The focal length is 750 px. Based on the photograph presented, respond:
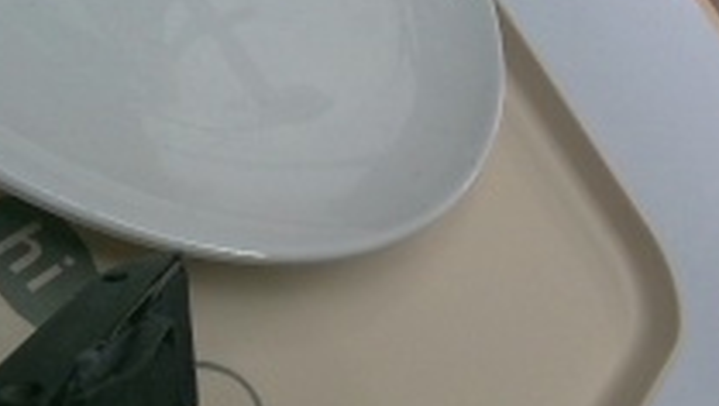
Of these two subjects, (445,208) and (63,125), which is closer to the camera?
(63,125)

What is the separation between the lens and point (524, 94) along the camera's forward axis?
0.881 feet

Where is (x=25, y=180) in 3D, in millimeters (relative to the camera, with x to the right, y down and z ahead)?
(-56, -4, 130)

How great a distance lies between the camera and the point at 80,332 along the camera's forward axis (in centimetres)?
7.5

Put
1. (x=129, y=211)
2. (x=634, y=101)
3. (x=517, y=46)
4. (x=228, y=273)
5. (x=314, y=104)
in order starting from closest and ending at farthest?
(x=129, y=211), (x=228, y=273), (x=314, y=104), (x=517, y=46), (x=634, y=101)

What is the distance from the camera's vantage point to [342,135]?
20.7 cm

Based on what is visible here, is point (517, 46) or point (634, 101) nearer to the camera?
point (517, 46)

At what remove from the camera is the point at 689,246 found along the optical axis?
1.017 feet

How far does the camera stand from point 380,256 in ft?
0.642

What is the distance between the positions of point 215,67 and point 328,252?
0.060 meters

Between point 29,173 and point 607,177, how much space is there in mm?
196

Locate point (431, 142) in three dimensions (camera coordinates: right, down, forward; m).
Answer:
(0.021, -0.017, 0.221)

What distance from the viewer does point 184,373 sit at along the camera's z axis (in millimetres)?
91

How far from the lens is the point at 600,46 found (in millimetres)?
339

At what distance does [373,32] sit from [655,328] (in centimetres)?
13.7

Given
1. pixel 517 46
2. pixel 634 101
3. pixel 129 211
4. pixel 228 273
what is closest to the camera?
pixel 129 211

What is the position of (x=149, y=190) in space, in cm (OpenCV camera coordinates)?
(-4.5, -0.2, 16.4)

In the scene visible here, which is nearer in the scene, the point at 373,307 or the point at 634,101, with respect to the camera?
the point at 373,307

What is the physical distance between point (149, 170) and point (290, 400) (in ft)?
0.193

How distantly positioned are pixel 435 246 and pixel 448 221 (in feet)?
0.039

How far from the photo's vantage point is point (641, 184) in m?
0.307

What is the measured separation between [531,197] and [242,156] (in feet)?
0.349

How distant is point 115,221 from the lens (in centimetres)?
13.7
